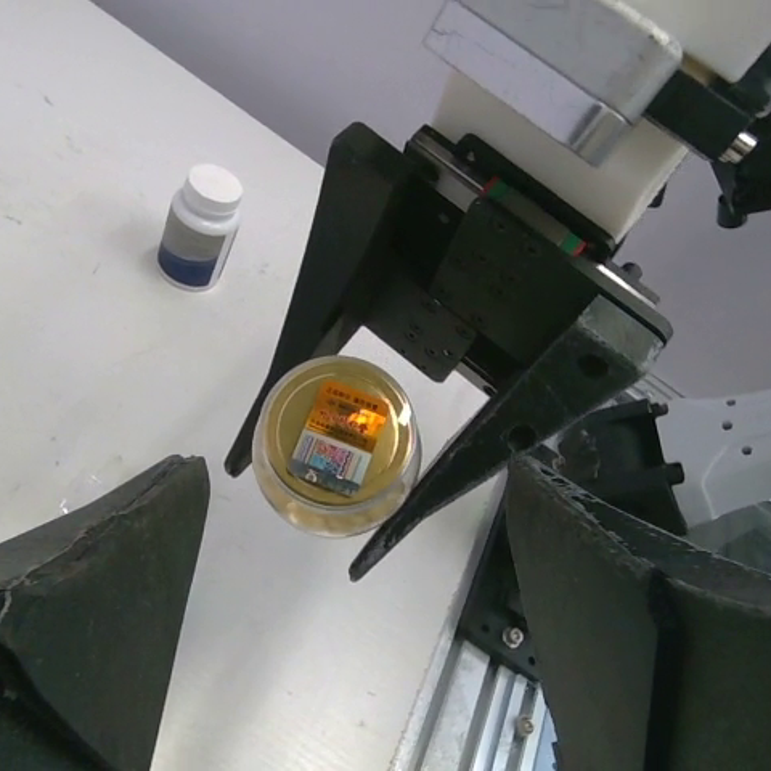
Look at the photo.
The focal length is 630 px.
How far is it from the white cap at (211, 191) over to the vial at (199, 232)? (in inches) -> Just about 1.1 inches.
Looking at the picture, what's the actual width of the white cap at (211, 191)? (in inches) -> Close to 1.5 inches.
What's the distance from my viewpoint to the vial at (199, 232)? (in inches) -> It's 17.3 inches away.
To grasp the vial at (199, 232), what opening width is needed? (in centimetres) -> roughly 4.7 centimetres
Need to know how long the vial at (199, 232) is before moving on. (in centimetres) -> About 9.3 centimetres, I think.
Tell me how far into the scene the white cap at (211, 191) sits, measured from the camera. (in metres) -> It's roughly 0.428 metres from the lens.
